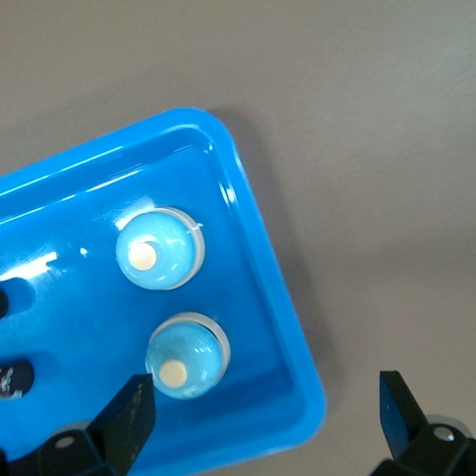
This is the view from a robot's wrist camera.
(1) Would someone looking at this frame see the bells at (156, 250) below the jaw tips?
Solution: no
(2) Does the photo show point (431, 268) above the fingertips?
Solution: yes
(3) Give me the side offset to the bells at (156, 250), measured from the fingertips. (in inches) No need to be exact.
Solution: left 3 in
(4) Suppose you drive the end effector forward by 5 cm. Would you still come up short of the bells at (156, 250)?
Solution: yes
